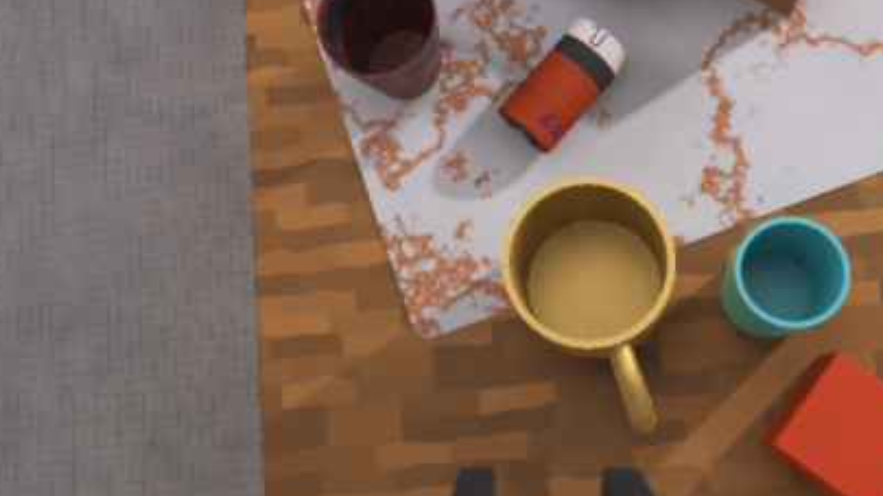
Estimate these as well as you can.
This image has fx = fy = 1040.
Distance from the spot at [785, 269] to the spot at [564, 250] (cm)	10.3 cm
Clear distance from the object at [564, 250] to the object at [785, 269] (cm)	2.4 cm
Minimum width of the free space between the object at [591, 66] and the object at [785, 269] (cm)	9.8 cm
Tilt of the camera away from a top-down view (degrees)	13°
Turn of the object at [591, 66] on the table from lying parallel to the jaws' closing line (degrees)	48°
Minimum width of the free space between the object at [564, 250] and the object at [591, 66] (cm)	3.1 cm
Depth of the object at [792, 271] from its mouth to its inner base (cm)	7.3 cm
